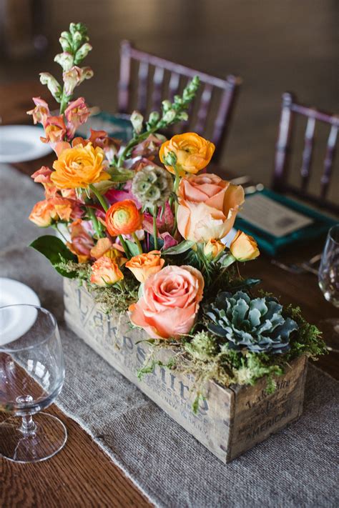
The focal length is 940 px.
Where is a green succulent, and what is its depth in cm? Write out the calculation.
Location: (249, 323)
Edge pixels: (204, 309), (289, 335)
Apparent size = sqrt((289 - 204)**2 + (335 - 309)**2) = 89 px
Actual size ~ 10.8 cm
Distance from the camera = focal length * actual size / apparent size = 940 * 10.8 / 89 = 114.1 cm
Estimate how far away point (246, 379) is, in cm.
110.2
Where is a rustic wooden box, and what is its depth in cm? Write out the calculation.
Location: (174, 393)
Edge pixels: (66, 318), (279, 429)
Apparent size = sqrt((279 - 66)**2 + (429 - 318)**2) = 240 px
Actual size ~ 30.5 cm
Distance from the camera = focal length * actual size / apparent size = 940 * 30.5 / 240 = 119.5 cm
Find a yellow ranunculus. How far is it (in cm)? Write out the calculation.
Location: (79, 167)
Edge pixels: (51, 177), (103, 158)
Apparent size = sqrt((103 - 51)**2 + (177 - 158)**2) = 55 px
Actual size ~ 6.7 cm
Distance from the camera = focal length * actual size / apparent size = 940 * 6.7 / 55 = 114.5 cm
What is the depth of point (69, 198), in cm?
125.8
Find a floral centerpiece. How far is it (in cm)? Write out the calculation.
Location: (160, 238)
Edge pixels: (43, 75), (272, 389)
Apparent size = sqrt((272 - 43)**2 + (389 - 75)**2) = 389 px
Actual size ~ 48.0 cm
Distance from the camera = focal length * actual size / apparent size = 940 * 48.0 / 389 = 116.0 cm
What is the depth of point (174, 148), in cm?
114.7
